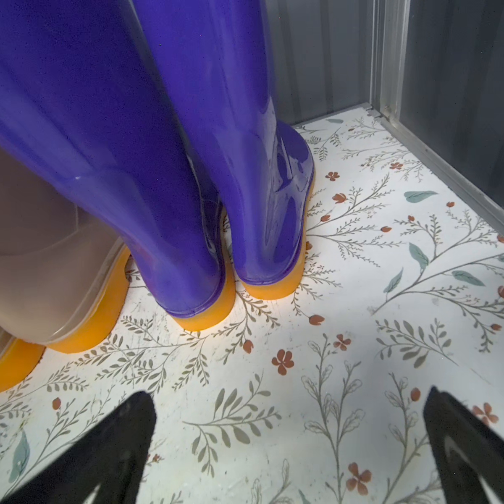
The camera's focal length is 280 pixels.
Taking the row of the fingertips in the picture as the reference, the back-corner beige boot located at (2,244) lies above it.
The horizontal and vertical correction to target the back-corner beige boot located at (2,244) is 19.0 cm to the left and 0.8 cm up.
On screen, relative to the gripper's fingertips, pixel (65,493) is lower.
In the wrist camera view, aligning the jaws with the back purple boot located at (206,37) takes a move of 3.1 cm to the left and 10.5 cm up.
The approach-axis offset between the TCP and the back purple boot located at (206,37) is 5.4 cm.
